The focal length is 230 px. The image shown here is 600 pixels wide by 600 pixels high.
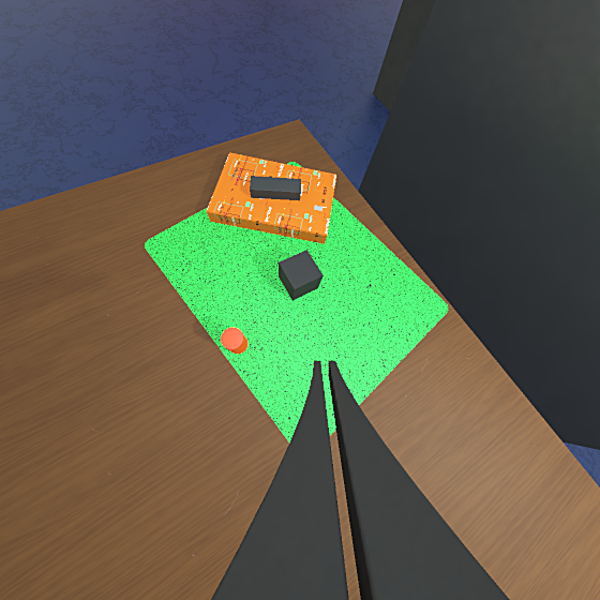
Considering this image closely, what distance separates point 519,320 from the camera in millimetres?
598

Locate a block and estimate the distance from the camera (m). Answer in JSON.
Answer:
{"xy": [275, 188], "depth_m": 0.373}

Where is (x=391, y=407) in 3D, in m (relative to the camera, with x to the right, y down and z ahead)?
(0.126, 0.148, 0.315)

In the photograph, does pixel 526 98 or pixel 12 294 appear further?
pixel 526 98

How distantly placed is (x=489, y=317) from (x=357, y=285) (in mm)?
547

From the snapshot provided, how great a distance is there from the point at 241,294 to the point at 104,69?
87.38 inches

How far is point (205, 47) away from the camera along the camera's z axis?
1.665 metres

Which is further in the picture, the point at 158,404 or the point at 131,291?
the point at 131,291

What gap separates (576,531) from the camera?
11.20 inches

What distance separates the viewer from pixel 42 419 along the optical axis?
0.909 ft

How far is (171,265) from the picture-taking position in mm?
359

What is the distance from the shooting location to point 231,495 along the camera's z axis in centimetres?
26.8

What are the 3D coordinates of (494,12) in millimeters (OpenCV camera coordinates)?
(336, -496, 396)

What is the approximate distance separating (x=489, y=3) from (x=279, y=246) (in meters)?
0.557

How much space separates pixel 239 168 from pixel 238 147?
9.0 centimetres

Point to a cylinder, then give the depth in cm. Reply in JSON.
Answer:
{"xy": [234, 340], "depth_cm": 28.3}

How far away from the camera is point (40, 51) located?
4.908 feet

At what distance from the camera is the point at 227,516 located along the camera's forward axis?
0.261 meters

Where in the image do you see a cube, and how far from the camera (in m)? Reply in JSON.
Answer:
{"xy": [299, 274], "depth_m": 0.320}

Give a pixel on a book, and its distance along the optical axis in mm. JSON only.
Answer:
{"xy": [273, 212], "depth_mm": 380}

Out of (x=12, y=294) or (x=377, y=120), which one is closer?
(x=12, y=294)
